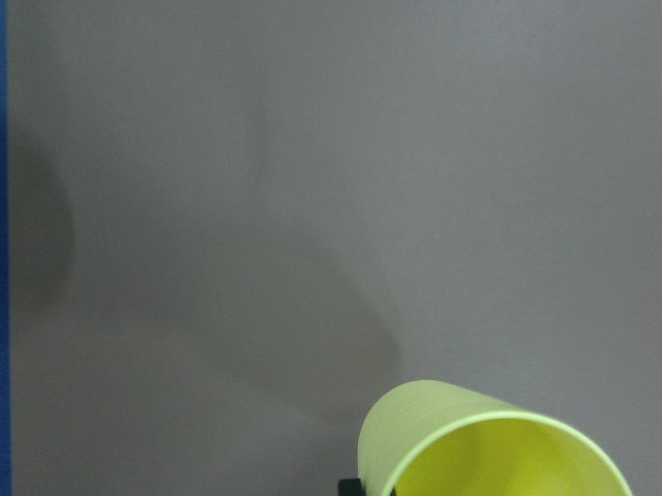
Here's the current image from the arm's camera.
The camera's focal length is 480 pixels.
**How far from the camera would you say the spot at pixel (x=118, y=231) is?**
9.1 in.

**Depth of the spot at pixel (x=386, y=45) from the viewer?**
9.2 in.

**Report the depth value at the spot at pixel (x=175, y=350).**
9.3 in.

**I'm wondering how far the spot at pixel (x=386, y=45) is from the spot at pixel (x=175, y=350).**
7.1 in.

